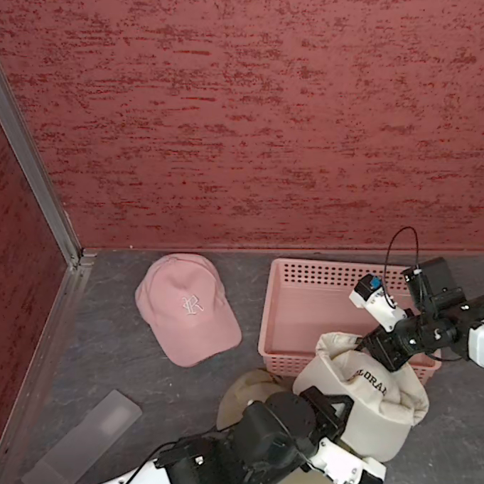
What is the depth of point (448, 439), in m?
0.94
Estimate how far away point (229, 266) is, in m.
1.21
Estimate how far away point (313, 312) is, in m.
1.12
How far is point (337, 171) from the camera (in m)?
1.09
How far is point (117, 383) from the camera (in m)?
1.01
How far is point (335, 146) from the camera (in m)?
1.04
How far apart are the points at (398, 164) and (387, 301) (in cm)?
42.0
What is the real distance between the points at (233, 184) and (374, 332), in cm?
50.8
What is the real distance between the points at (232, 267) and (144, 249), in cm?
22.8
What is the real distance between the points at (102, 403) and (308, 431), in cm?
57.1
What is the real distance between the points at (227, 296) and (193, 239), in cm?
19.4
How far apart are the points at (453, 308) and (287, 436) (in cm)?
29.4
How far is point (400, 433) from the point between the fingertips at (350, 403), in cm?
10.0
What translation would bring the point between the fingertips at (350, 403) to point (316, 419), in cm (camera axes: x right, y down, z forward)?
-5.0, 0.2, -9.0
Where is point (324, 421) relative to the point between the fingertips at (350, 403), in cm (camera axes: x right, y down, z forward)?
-4.1, 0.2, -9.9
